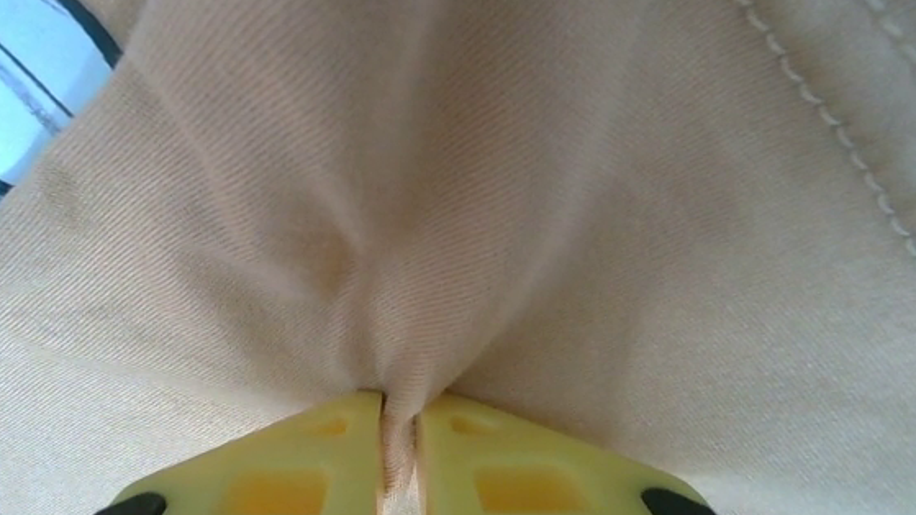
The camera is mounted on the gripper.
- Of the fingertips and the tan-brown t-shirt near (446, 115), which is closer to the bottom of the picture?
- the fingertips
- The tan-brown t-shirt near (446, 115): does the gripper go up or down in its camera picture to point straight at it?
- up
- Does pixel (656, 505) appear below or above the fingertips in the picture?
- below
